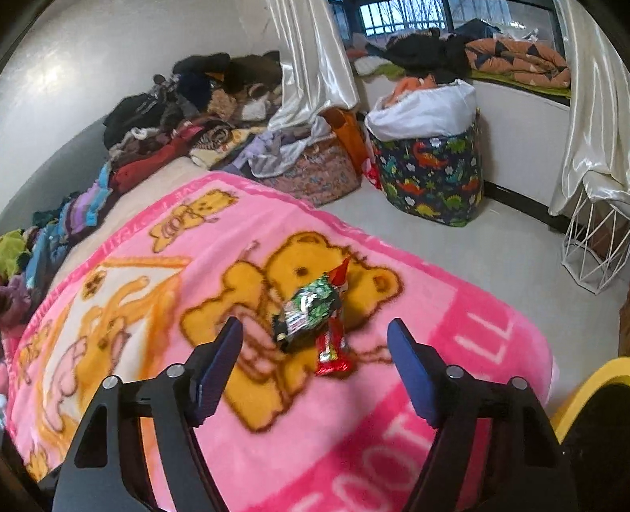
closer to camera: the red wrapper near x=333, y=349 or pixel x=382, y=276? That's the red wrapper near x=333, y=349.
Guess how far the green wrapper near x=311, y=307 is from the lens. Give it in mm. Roughly 204 mm from the viewpoint.
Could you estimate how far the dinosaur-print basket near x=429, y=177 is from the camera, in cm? Depth: 86.4 cm.
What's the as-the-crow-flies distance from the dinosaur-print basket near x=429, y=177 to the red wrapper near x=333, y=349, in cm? Around 89.4 cm.
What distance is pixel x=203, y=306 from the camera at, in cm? It's 25.2 cm away.
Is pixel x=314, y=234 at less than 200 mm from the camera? No
